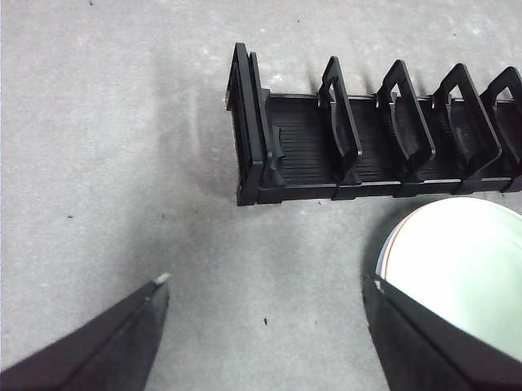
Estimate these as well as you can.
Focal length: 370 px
Prompt: how far away is the green plate near column 457, row 269 from the camera in this shot
Measure in cm.
Response: Around 35.7cm.

Prompt: Measure the sideways offset of the green plate near column 457, row 269 from the jaws. Measure in cm.
Response: Right by 18.1cm.

Prompt: how far ahead along the gripper direction is the rack near column 302, row 147
Measure in cm.
Response: Around 26.4cm.

